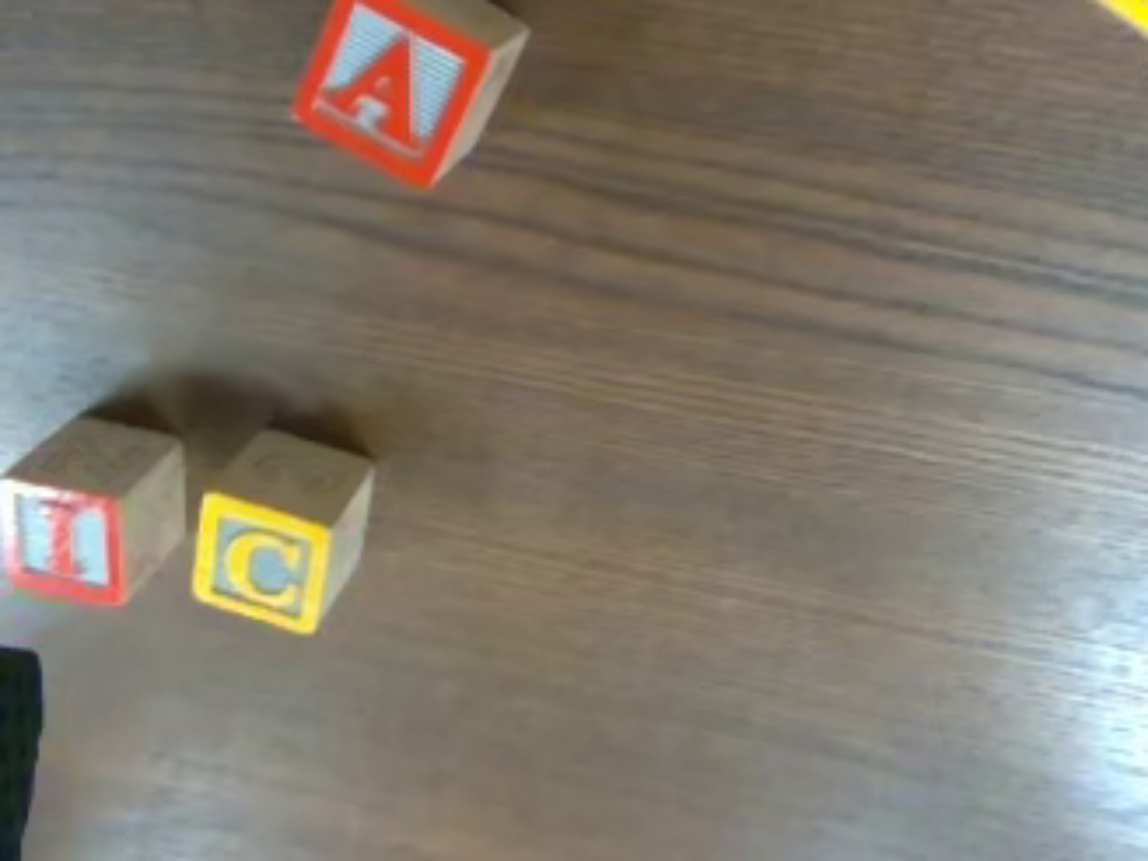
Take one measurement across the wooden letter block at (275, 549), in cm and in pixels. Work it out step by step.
True size ≈ 4.0 cm
Edges: (256, 617), (306, 442)
Size in the image = √((306 - 256)² + (617 - 442)²) = 182 px
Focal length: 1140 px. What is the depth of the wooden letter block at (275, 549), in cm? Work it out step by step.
Distance = focal length × true size / size in the image = 1140 × 4.0 / 182 = 25.1 cm
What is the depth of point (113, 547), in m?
0.253
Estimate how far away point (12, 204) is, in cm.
26.6
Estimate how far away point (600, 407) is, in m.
0.255
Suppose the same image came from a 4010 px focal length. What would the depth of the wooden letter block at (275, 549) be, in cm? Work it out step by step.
Distance = focal length × true size / size in the image = 4010 × 4.0 / 182 = 88.1 cm
